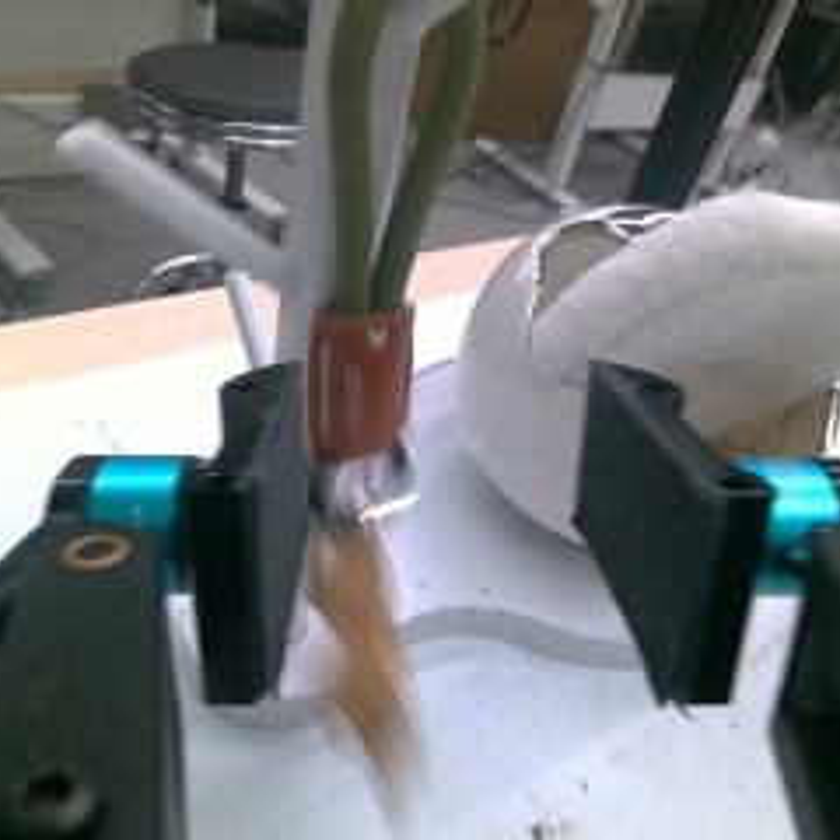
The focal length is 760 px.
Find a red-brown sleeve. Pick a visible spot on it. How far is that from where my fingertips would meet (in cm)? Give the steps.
Where the fingertips would meet: at (447, 462), depth ≈ 11.2 cm
Red-brown sleeve: at (362, 376), depth ≈ 13.9 cm
Ahead = object depth - fingertip depth = 13.9 - 11.2 = 2.7 cm
Right of the fingertips ≈ -1.3 cm
Down from the fingertips ≈ -1.4 cm
Total distance = sqrt(ahead^2 + right^2 + down^2) = sqrt(2.7^2 + (-1.3)^2 + (-1.4)^2) = 3.3 cm
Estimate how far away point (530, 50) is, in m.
2.419
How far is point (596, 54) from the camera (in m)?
2.110
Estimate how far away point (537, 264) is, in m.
0.254
